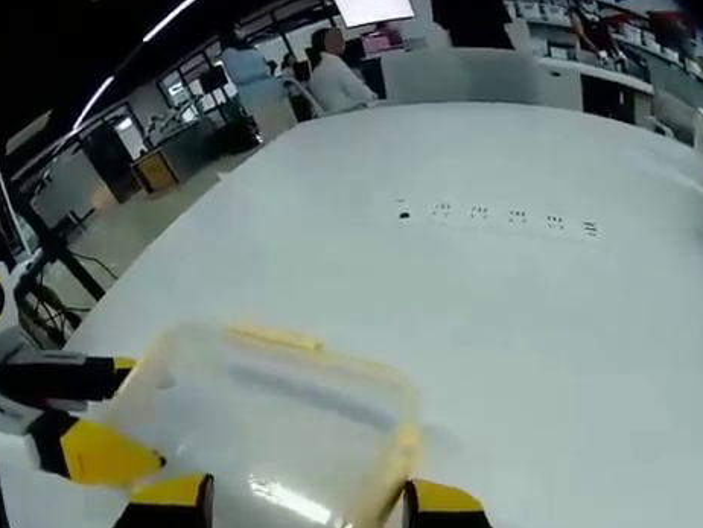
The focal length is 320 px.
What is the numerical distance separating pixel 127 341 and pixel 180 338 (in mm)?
230

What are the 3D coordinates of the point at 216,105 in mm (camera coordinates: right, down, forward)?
(-1750, -2325, 3868)

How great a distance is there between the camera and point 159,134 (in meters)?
3.82

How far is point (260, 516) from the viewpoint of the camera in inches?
4.85

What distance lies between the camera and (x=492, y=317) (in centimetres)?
22.3

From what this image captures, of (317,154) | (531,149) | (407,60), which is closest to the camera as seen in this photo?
(531,149)

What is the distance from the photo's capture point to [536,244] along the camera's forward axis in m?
0.27

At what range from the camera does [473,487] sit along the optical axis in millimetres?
135

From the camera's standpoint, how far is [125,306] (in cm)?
40.0

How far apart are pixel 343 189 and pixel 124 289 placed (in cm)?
39.8

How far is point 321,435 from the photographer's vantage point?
155 millimetres

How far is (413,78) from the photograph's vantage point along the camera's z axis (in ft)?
2.58

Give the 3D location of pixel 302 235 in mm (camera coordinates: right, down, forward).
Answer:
(-59, -36, 387)

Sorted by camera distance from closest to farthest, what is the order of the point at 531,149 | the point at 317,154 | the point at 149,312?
the point at 149,312, the point at 531,149, the point at 317,154

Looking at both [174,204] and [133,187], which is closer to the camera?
[174,204]

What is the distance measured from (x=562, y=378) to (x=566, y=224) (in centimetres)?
18.4

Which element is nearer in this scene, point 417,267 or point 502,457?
point 502,457

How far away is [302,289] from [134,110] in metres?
5.67

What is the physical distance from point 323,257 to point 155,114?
5316mm

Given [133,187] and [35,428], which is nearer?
[35,428]

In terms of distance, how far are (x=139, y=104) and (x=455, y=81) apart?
5.38 meters

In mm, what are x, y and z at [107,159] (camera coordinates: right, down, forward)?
(-3694, -1910, 3844)

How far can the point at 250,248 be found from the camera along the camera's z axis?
1.304 ft
